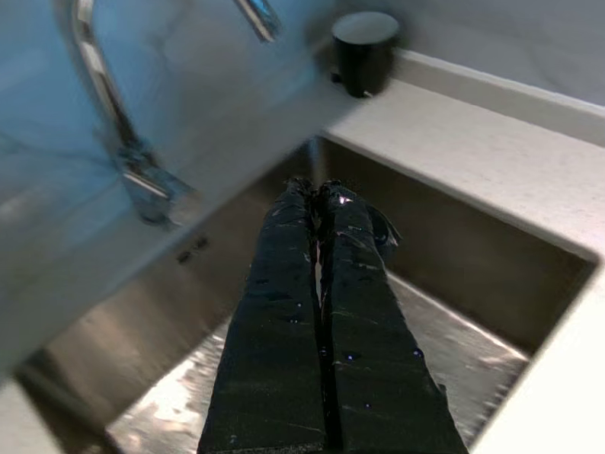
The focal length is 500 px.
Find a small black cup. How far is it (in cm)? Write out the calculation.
Position in the image: (363, 50)
Opposite edges: (365, 11), (365, 97)
Apparent span = 97 − 11 = 86 px
Actual span ≈ 11.8 cm
Depth = focal length × actual span ÷ apparent span = 500 × 11.8 ÷ 86 = 68.6 cm
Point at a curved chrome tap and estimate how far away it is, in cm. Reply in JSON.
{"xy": [110, 111], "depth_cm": 55.0}
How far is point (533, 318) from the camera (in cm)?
62.9
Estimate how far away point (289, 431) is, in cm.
7.0
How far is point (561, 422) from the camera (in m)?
0.408
